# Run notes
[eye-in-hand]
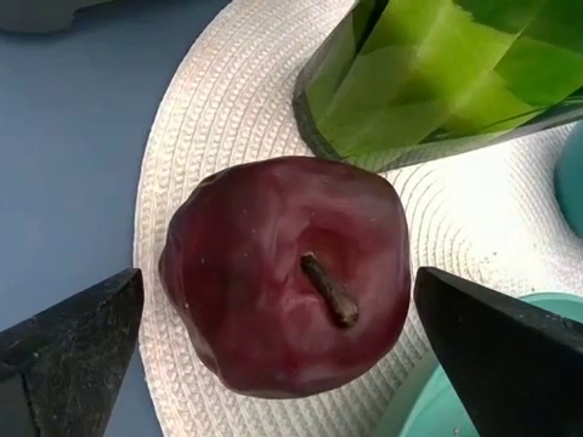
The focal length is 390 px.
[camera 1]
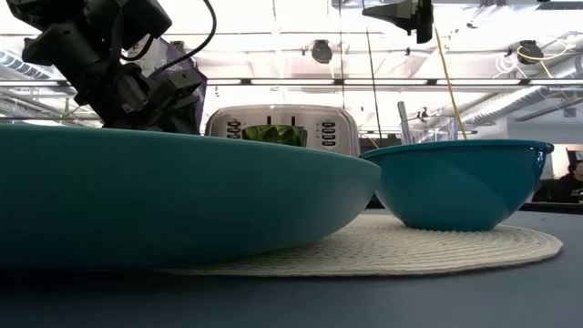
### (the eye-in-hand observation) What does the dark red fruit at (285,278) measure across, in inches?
2.6

